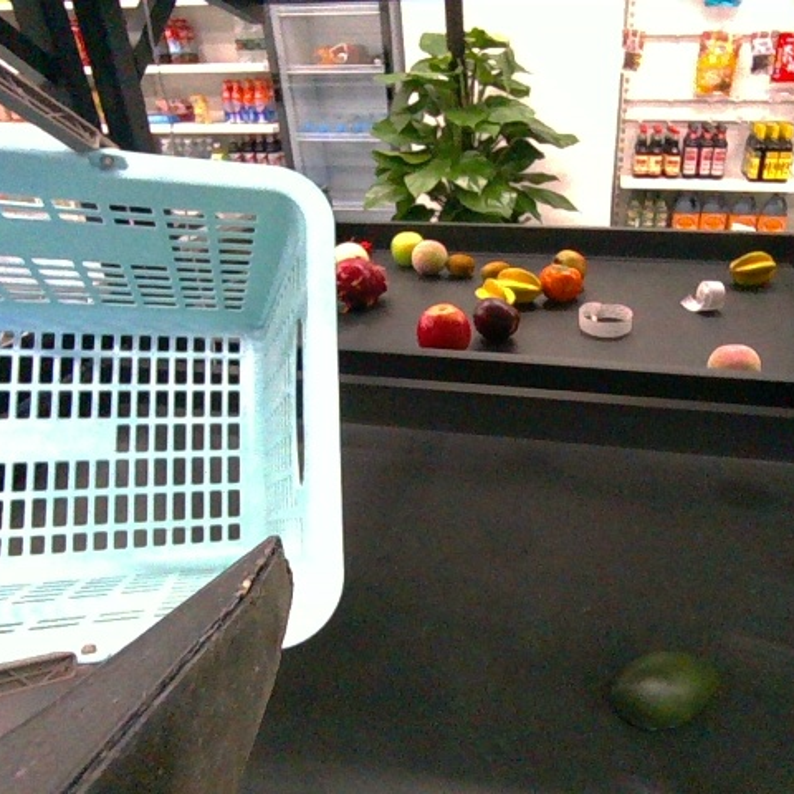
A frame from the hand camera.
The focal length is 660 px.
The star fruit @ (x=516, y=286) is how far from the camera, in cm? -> 131.1
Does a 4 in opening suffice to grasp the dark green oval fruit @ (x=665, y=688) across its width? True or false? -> true
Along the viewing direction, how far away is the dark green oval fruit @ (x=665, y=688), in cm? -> 53.0
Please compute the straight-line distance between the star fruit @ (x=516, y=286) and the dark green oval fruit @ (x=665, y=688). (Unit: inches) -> 35.9
